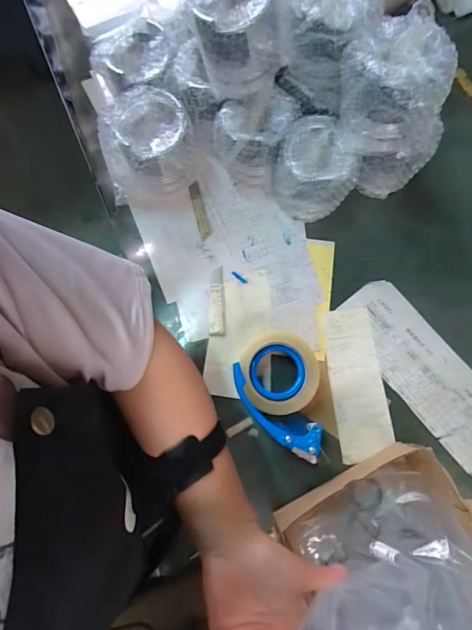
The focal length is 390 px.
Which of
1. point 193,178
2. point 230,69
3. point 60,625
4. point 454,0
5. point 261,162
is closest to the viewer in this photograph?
point 60,625

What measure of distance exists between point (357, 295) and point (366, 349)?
8.2 cm

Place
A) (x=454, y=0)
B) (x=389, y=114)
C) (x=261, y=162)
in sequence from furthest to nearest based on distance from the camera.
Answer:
1. (x=454, y=0)
2. (x=261, y=162)
3. (x=389, y=114)

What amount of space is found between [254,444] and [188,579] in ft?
1.19

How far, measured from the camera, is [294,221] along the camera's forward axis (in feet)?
2.00

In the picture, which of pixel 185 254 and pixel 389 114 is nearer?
pixel 389 114

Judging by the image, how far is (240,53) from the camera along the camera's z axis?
1.554 feet

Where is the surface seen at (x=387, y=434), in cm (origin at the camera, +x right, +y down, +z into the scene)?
(20.9, 16.4, 53.4)

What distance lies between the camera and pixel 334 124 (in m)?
0.53

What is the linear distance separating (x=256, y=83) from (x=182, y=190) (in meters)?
0.19

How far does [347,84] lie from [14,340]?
17.73 inches

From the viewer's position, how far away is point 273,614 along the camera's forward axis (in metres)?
0.33

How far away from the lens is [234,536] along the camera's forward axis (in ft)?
1.12

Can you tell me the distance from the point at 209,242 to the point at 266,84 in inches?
9.23

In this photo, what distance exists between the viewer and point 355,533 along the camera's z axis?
491mm

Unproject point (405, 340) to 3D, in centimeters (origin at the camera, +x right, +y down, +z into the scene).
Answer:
(24.6, 3.7, 56.2)

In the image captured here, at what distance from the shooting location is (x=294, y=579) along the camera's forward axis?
0.34 m

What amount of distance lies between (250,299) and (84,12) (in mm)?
672

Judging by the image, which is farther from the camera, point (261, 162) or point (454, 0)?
point (454, 0)

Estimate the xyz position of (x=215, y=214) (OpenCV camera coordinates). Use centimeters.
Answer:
(-3.4, -16.2, 62.2)

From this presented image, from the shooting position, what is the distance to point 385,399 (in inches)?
21.45

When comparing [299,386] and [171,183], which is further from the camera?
[171,183]

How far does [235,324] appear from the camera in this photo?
1.881 feet
